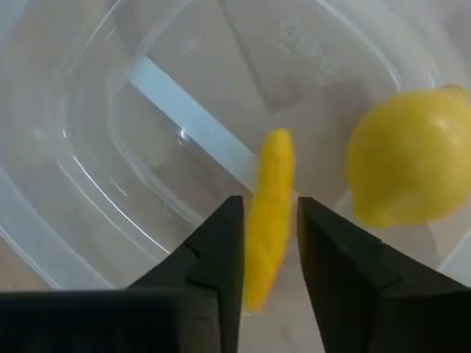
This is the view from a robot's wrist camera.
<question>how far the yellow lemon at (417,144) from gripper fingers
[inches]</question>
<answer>Close to 1.9 in.</answer>
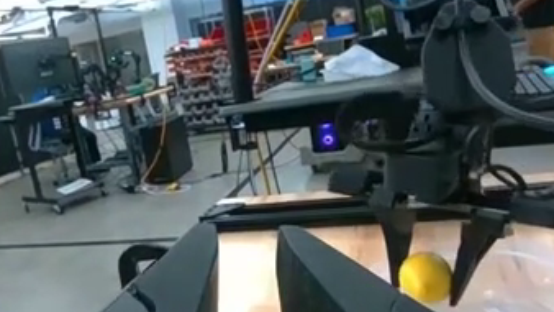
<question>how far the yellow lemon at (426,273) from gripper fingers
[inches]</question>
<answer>Close to 15.3 in.</answer>
